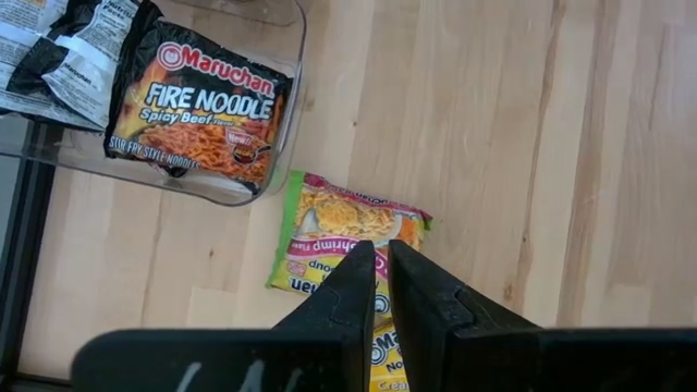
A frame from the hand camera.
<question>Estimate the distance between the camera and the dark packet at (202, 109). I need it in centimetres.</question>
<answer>~30 centimeters</answer>
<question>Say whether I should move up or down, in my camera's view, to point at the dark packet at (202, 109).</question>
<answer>up</answer>
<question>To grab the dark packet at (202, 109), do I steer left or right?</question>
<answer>left</answer>
